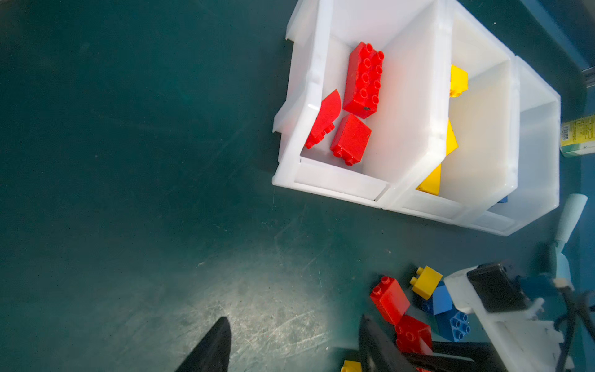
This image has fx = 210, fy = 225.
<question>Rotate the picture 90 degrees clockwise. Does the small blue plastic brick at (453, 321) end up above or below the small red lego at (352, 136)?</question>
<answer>below</answer>
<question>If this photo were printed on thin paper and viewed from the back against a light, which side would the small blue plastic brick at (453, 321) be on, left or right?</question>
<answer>left</answer>
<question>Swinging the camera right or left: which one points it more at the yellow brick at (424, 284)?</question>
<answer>right</answer>
